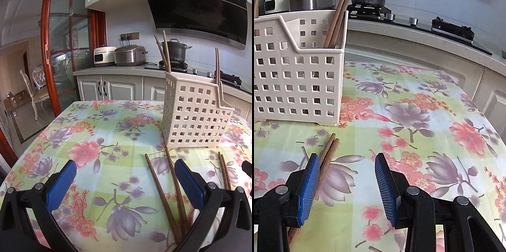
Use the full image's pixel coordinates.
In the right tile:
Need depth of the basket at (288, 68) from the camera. 6.3 inches
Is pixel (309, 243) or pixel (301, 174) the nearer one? pixel (301, 174)
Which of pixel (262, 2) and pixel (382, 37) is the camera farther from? pixel (262, 2)
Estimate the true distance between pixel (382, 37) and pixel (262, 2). 53.9 inches
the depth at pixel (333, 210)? 5.5 inches
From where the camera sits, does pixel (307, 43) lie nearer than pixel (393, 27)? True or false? true
